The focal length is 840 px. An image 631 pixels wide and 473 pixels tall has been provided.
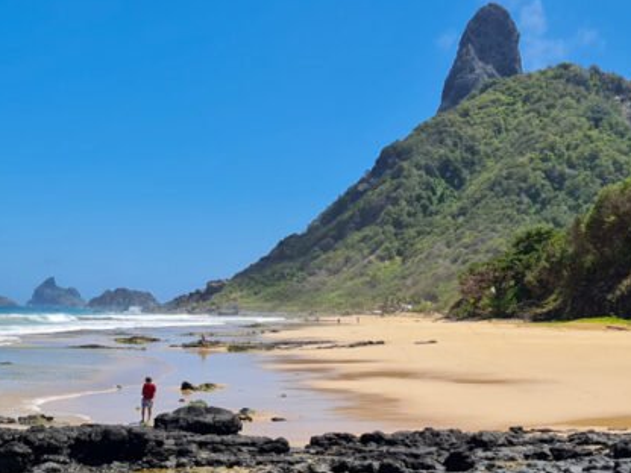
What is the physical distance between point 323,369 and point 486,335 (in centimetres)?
2308

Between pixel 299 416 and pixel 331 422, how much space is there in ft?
4.77

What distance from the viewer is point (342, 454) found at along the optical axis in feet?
49.5

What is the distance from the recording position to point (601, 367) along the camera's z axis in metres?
31.0

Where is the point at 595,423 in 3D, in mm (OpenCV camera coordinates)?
(6280, 4217, 18616)

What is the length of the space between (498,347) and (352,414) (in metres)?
24.2

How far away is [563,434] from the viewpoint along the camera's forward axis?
1690cm

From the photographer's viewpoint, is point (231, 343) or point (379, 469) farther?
point (231, 343)

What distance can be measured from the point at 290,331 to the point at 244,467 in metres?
64.6

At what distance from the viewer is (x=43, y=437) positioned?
1513 centimetres

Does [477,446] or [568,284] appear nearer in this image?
[477,446]

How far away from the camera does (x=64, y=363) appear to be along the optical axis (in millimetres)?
39769

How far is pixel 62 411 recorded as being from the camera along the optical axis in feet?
72.3

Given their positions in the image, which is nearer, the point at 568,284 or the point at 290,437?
the point at 290,437

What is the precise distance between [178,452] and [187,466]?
75 centimetres

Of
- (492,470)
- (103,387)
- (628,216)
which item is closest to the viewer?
(492,470)

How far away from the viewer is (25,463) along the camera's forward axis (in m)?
14.3

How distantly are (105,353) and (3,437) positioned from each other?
107 ft

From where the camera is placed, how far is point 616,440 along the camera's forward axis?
51.5 ft

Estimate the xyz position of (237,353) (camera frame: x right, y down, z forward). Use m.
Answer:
(-4.41, 6.66, 46.85)

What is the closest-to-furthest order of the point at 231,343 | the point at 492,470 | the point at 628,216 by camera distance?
1. the point at 492,470
2. the point at 231,343
3. the point at 628,216

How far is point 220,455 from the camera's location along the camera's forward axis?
15.1m

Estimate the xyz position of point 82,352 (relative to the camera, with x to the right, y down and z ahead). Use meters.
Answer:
(-13.47, 6.74, 48.05)
